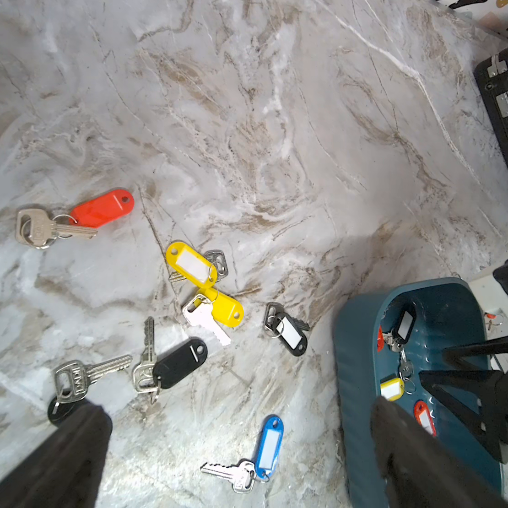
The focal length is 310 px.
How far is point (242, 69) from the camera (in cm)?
30.5
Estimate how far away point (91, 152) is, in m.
0.243
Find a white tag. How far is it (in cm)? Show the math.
Location: (188, 262)
Endpoints: (180, 255), (209, 278)
Size in pixels = sqrt((209 - 180)^2 + (278 - 255)^2) = 37 px
Actual size: about 3.0 cm
Depth = focal length * actual size / size in pixels = 310 * 3.0 / 37 = 25.1 cm
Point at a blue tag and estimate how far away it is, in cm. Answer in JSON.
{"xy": [273, 429], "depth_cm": 28.2}
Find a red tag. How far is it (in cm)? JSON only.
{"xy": [99, 211], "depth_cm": 23.7}
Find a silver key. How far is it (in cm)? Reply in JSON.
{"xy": [75, 375], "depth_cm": 22.3}
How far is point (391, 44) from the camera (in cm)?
40.0
